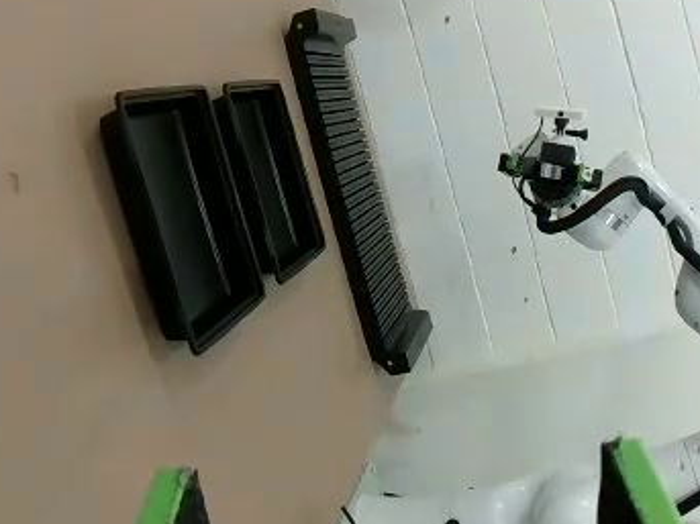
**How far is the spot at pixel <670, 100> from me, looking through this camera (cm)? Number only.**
188.8

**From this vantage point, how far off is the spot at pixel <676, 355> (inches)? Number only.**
76.2

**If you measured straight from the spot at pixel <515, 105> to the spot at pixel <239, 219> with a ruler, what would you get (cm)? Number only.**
155.1

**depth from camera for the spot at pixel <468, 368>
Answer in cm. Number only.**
216.2

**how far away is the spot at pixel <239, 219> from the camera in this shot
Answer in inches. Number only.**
24.0

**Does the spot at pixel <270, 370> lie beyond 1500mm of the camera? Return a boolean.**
False

